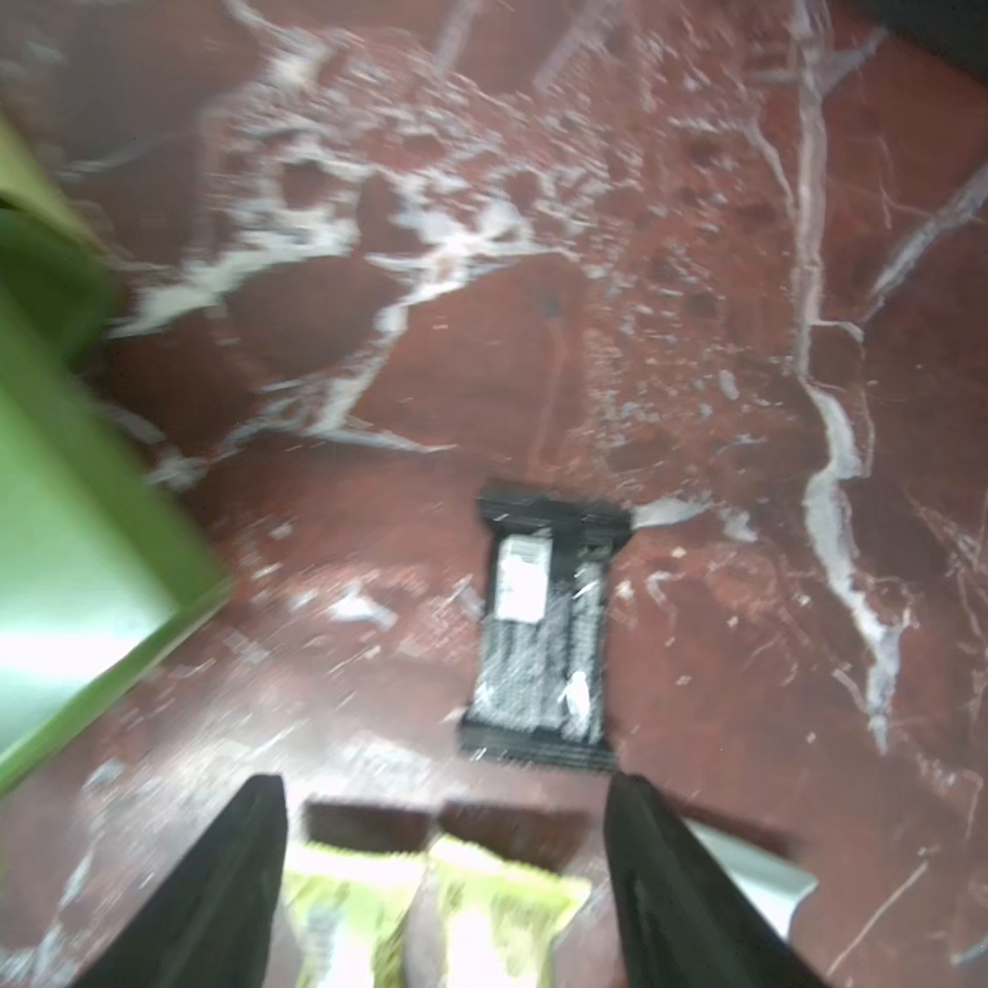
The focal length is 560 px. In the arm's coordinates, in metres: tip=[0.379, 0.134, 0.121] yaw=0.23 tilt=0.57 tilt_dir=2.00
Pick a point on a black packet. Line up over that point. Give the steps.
Black packet: pixel (535, 715)
Spot straight below the gripper: (480, 672)
Gap right in the image: about 0.019 m
Gap up in the image: about -0.012 m
Image right, in the arm's axes = (cos(yaw), sin(yaw)) = (cos(0.23), sin(0.23)) = (0.974, 0.228)
Image up, in the arm's axes = (-sin(yaw), cos(yaw)) = (-0.228, 0.974)
Move = gap right * image right + gap up * image up = 0.019 * (0.974, 0.228) + (-0.012) * (-0.228, 0.974) = (0.021, -0.007) m
Target = tip + move = (0.379, 0.134) + (0.021, -0.007) = (0.400, 0.127) m
Length of the move = sqrt(0.021^2 + (-0.007)^2) = 0.022 m
Already lined up (within 0.02 m)? 0.022 >= 0.02, so no
